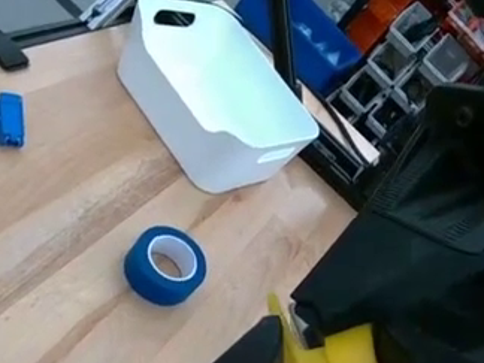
estimated width of the blue roll: 60 millimetres
measured depth of the blue roll: 368 millimetres
